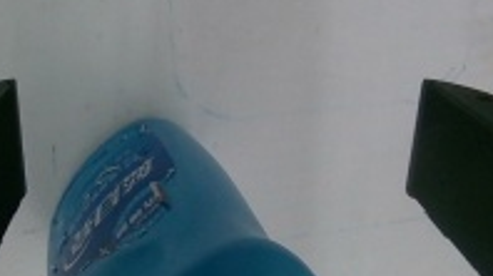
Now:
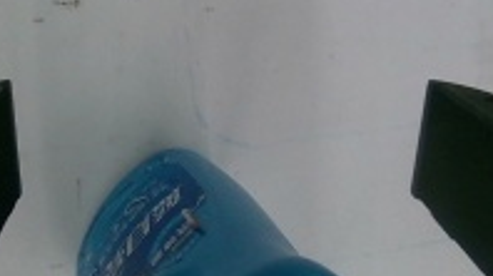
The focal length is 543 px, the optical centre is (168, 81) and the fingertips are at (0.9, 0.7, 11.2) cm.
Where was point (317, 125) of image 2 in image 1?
[300, 99]
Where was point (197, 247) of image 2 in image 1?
[162, 222]
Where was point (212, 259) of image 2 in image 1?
[175, 236]
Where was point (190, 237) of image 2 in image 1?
[155, 211]
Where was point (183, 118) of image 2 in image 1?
[162, 87]
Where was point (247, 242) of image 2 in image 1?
[211, 219]
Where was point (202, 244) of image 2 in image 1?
[167, 219]
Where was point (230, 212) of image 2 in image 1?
[198, 187]
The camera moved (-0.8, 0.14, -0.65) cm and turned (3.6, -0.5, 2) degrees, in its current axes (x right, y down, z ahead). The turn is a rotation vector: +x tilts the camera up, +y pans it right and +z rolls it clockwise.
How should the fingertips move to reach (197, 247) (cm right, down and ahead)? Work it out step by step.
Same point in image 1: (162, 222)
Lens distortion: small
Corrected for the turn = (162, 222) rotated by (-3.6, 0.5, -2) degrees = (172, 259)
Parallax in x = 172 - 197 = -25 px
Pixels from centre = 172 - 168 = 4 px
Depth = (focal length * move right - pixels from centre * move ahead) / parallax = (543 * (-0.8) - 4 * (-0.65)) / (-25) = (-434.4 - (-2.6)) / (-25) = -431.8 / (-25) = 17.3 cm
Right of the camera = (x - centre x) * depth / focal length = (197 - 168) * 17.3 / 543 = 0.9 cm
Down from the camera = (y - centre y) * depth / focal length = (247 - 81) * 17.3 / 543 = 5.3 cm
From the fingertips = (right, down, depth) - fingertips = (0.9, 5.3, 17.3) - (0.9, 0.7, 11.2) = (0.0, 4.6, 6.1) cm
If I closed now, would that point be between the fingertips? no
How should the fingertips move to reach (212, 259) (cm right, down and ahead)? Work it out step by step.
Same point in image 1: (175, 236)
Lens distortion: small
Corrected for the turn = (175, 236) rotated by (-3.6, 0.5, -2) degrees = (186, 273)
Parallax in x = 186 - 212 = -26 px
Pixels from centre = 186 - 168 = 18 px
Depth = (focal length * move right - pixels from centre * move ahead) / parallax = (543 * (-0.8) - 18 * (-0.65)) / (-26) = (-434.4 - (-11.7)) / (-26) = -422.7 / (-26) = 16.3 cm
Right of the camera = (x - centre x) * depth / focal length = (212 - 168) * 16.3 / 543 = 1.3 cm
Down from the camera = (y - centre y) * depth / focal length = (259 - 81) * 16.3 / 543 = 5.3 cm
From the fingertips = (right, down, depth) - fingertips = (1.3, 5.3, 16.3) - (0.9, 0.7, 11.2) = (0.4, 4.6, 5.1) cm
If I closed now, would that point be between the fingertips? no
